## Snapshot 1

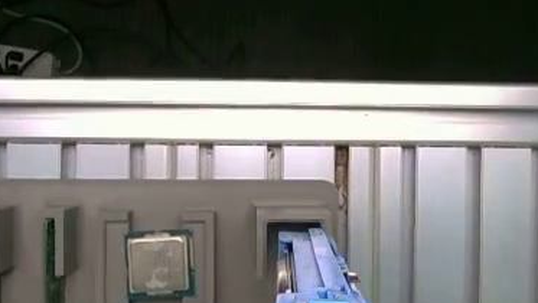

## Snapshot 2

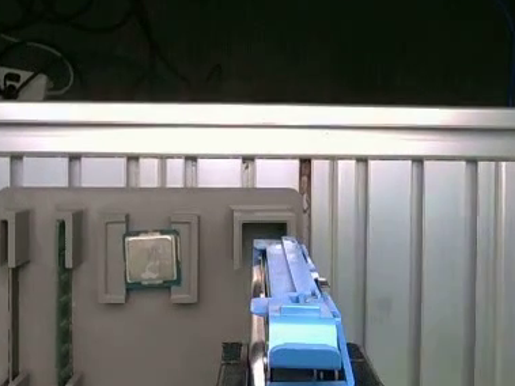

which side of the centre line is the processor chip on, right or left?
Left
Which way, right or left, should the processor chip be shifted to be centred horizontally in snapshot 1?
Right
